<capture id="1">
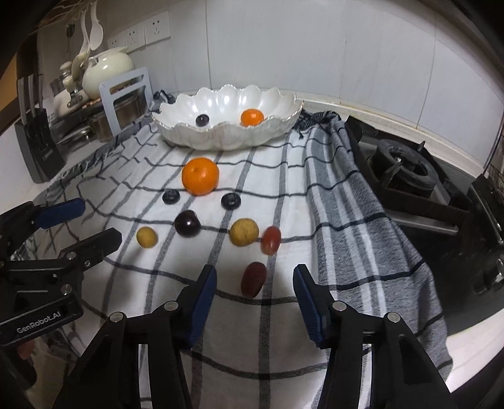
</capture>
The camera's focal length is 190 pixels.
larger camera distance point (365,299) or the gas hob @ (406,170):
the gas hob @ (406,170)
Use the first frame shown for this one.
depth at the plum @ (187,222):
18.1 centimetres
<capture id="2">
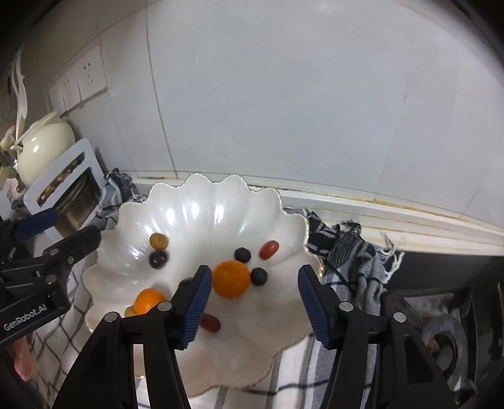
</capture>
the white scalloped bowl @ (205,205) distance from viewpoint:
28.4 centimetres
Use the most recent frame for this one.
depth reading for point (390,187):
24.9 centimetres
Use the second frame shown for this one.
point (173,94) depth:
21.2 centimetres
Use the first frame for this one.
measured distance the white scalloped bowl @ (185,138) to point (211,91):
24.1 centimetres
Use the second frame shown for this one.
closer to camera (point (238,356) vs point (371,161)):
point (238,356)
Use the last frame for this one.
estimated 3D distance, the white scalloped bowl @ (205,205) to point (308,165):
16.1 centimetres
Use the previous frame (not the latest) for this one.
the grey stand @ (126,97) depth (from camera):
35.1 centimetres
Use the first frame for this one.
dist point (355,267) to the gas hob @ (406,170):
16.1 centimetres
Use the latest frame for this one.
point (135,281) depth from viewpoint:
21.9 centimetres
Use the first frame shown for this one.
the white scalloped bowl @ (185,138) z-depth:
24.8 centimetres
